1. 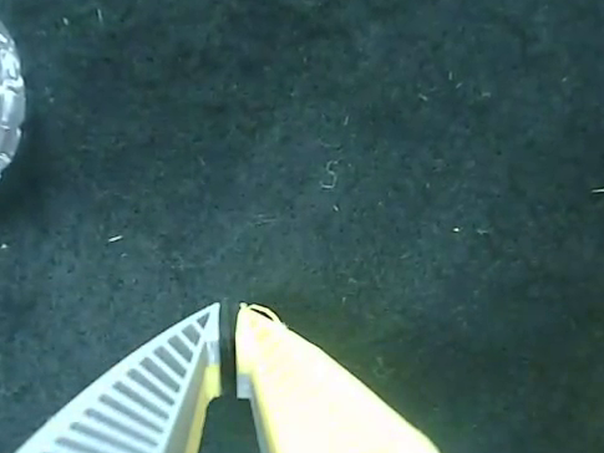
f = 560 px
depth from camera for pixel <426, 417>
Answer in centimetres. Close to 13.7 cm.
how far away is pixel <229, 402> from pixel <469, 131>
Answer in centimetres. Close to 8.4 cm.
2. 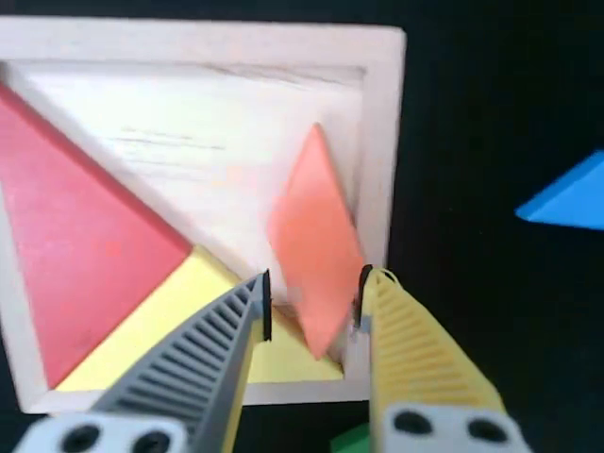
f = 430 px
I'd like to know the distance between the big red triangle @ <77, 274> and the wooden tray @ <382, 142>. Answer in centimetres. ~10.3 cm
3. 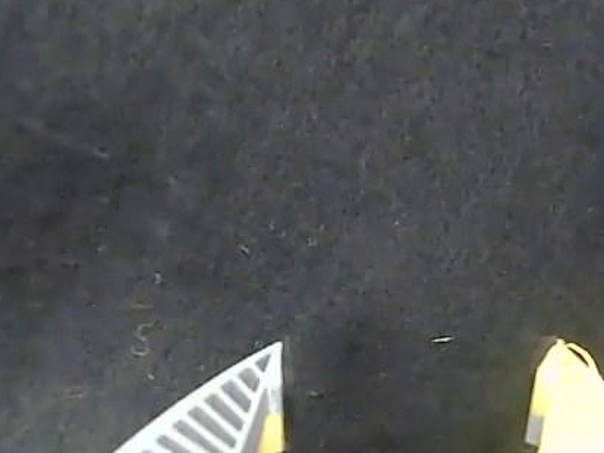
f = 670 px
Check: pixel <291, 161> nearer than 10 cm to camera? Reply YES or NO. NO
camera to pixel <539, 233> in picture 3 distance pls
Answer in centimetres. Somewhere near 14.6 cm.
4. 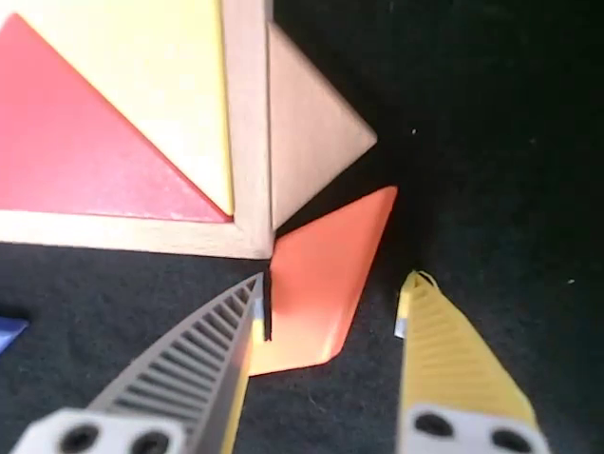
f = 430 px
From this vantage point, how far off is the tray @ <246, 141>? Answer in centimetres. The depth is 10.6 cm.
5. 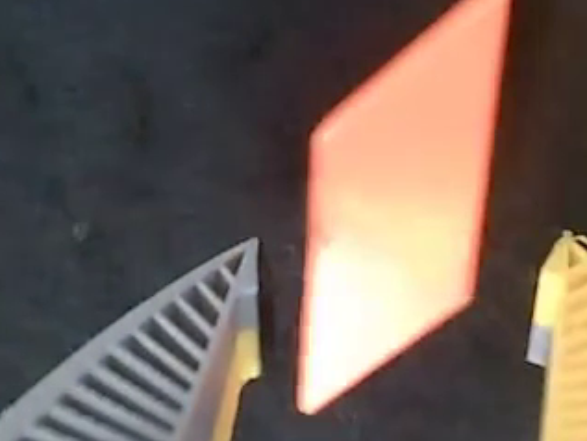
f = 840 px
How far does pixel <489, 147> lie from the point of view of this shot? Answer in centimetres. I'd say 12.5 cm.
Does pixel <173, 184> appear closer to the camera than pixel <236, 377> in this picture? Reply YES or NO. NO
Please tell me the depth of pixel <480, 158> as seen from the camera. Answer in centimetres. 12.0 cm from the camera.
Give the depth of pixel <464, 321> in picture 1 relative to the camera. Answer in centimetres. The camera is 13.7 cm from pixel <464, 321> in picture 1.
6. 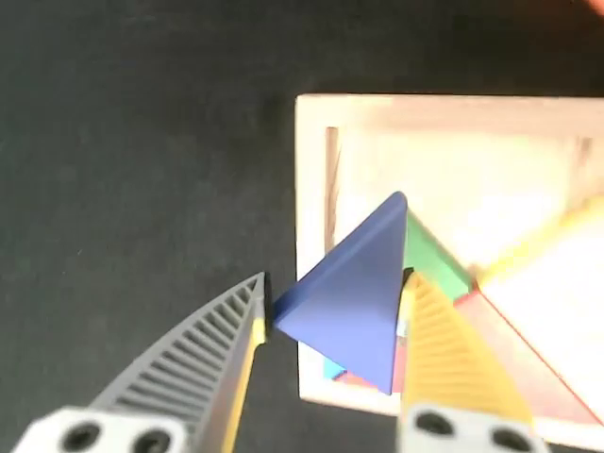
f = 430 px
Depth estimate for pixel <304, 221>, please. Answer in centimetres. I'd say 15.5 cm.
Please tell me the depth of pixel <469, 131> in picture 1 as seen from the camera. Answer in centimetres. About 13.5 cm from the camera.
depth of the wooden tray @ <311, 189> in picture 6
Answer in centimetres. The depth is 15.0 cm.
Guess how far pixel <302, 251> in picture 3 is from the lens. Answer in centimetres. 14.2 cm from the camera.
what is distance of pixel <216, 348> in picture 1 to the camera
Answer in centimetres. 11.6 cm or so.
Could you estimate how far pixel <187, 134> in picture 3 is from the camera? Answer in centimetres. Looks like 14.1 cm.
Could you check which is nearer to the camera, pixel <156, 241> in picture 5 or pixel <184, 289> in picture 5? That's pixel <184, 289> in picture 5.
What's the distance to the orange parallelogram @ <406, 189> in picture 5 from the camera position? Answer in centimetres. Depth: 12.4 cm.
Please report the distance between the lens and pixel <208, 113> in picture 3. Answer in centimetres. Approximately 14.2 cm.
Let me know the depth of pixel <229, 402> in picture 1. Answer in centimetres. It's roughly 13.1 cm from the lens.
